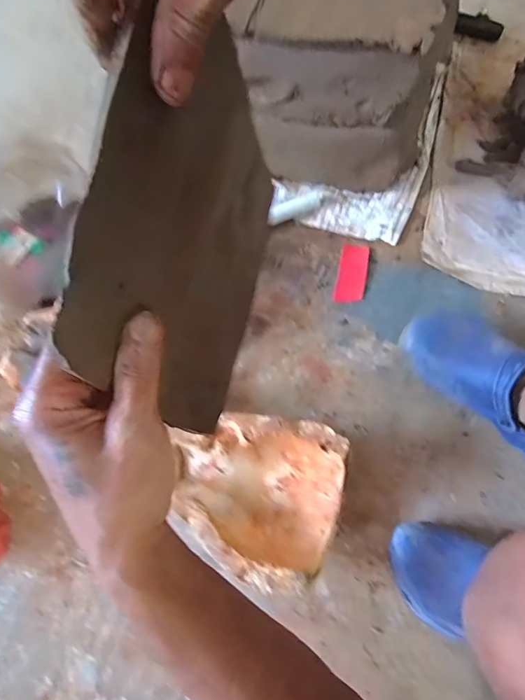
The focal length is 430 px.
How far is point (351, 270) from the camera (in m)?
0.69
